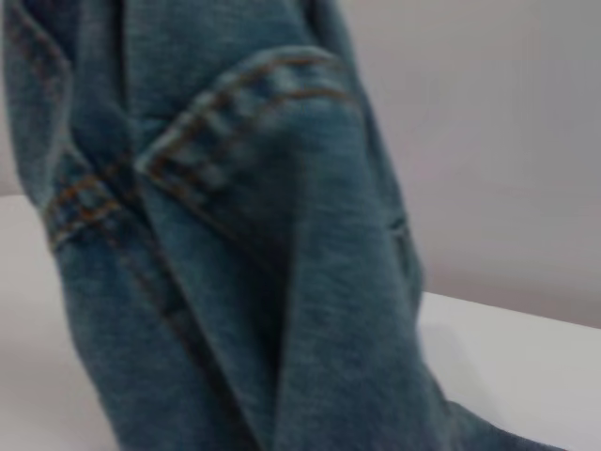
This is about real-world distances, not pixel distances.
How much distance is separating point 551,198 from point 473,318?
3.38 inches

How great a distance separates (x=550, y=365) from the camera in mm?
305

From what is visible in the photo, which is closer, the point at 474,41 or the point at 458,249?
the point at 474,41

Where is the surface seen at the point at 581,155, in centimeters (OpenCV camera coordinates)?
(15.3, -4.0, 32.0)

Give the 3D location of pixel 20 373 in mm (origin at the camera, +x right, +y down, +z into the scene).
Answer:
(-168, 86, 336)

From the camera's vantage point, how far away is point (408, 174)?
0.387 metres

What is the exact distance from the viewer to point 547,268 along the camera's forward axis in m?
0.361

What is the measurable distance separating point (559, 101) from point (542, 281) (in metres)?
0.116

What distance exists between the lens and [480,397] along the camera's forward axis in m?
0.286

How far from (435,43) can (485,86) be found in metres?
0.039

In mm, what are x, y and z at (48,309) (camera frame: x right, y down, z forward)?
(-184, 59, 409)

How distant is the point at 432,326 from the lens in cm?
35.0

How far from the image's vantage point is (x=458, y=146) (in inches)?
14.12

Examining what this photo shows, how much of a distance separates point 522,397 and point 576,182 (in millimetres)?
128

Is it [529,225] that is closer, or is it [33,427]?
[33,427]

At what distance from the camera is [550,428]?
10.33 inches

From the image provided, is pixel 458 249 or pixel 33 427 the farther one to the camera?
pixel 458 249

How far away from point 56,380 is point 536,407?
25.8cm

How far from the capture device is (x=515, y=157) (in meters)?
0.342

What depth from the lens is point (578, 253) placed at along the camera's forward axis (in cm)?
34.5

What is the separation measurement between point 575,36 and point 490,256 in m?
0.145
